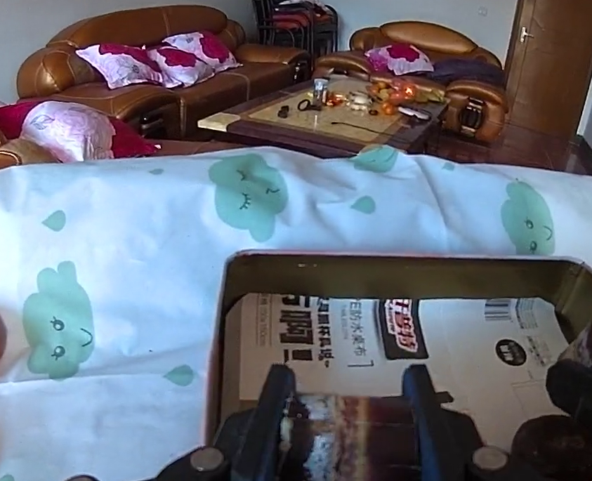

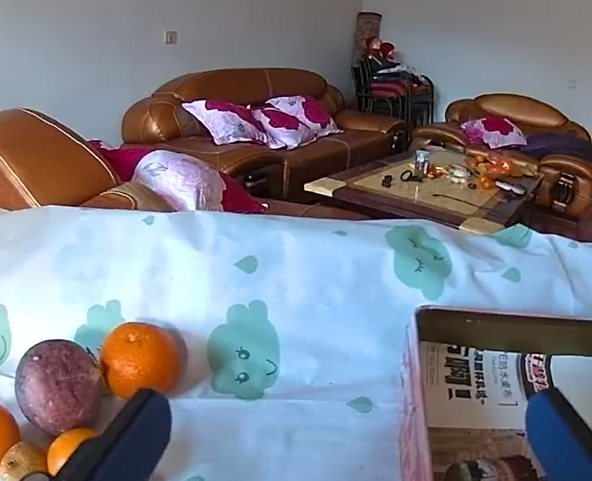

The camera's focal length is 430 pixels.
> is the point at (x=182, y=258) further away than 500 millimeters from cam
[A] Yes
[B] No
[B]
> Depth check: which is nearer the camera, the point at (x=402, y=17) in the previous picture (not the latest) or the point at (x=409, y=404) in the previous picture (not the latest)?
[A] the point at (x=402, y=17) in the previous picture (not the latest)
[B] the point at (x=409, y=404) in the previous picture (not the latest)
[B]
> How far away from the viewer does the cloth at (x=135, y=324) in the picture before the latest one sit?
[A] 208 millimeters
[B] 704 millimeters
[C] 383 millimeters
[A]
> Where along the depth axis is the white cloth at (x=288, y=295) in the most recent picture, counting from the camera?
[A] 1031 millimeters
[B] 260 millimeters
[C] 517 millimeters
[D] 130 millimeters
[B]
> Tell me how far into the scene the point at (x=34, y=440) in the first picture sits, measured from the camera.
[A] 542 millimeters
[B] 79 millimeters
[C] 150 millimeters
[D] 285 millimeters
[C]
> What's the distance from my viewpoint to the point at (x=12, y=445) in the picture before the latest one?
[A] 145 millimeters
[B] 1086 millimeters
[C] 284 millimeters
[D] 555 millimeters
[A]
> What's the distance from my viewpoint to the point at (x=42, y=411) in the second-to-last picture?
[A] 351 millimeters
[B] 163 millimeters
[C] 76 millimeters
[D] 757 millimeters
[B]
